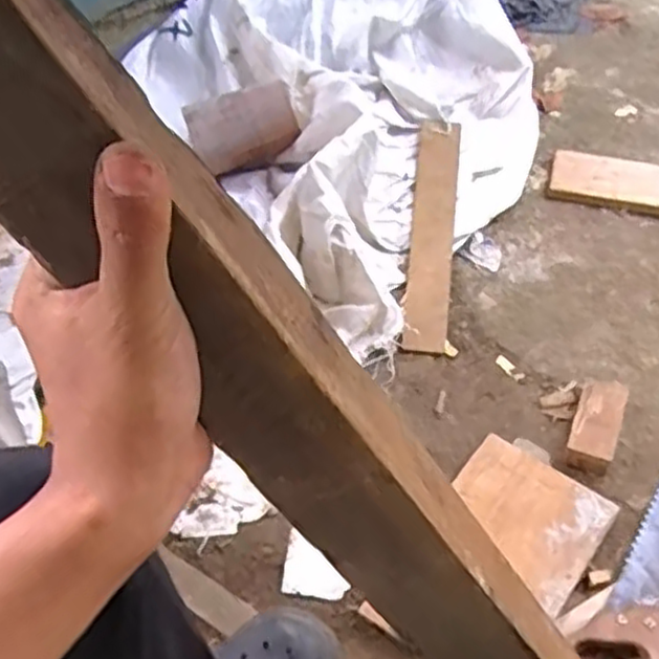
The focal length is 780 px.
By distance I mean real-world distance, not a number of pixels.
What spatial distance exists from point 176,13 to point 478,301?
2.544ft

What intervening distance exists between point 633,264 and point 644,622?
0.533 m

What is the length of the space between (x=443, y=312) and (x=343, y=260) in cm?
18.0

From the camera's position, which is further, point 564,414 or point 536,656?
point 564,414

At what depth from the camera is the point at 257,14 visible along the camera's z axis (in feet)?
4.355

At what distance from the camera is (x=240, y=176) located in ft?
4.027

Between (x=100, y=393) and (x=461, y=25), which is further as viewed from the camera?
(x=461, y=25)

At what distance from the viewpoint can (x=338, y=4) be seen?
1.342 m

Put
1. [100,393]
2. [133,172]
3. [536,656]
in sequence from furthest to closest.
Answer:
[536,656], [100,393], [133,172]

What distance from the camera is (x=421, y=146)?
1.266 meters

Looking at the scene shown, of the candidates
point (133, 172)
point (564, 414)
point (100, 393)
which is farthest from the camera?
point (564, 414)

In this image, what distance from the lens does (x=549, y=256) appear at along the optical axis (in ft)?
3.796

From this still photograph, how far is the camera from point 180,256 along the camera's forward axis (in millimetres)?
254

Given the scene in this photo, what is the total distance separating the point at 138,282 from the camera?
243 mm

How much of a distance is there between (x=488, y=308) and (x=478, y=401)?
16.0 cm

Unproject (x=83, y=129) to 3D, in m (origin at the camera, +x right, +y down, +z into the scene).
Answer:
(-0.073, -0.059, 0.230)

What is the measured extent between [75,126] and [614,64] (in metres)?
1.474

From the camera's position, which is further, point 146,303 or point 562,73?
point 562,73

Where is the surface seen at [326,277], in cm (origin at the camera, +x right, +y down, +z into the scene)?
(-0.4, -6.9, 102.9)

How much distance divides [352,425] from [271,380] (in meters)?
0.042

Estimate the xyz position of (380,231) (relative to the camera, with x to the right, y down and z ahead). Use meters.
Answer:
(0.077, -0.147, 1.163)

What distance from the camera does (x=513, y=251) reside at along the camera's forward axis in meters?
1.162

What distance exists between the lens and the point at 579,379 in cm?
102.4
